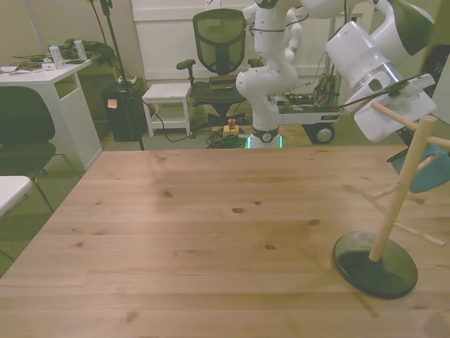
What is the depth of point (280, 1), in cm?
82.5
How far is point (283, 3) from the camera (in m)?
0.836
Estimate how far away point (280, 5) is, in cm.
84.7
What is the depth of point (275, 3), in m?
0.826
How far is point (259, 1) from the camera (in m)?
0.829
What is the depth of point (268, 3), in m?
0.822
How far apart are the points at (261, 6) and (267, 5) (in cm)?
1.9
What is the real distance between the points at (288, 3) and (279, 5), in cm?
2.9
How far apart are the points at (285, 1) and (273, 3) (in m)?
0.041
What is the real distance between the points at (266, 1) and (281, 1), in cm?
5.0
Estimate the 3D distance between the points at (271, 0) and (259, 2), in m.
0.037
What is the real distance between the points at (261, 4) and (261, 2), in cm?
0.8
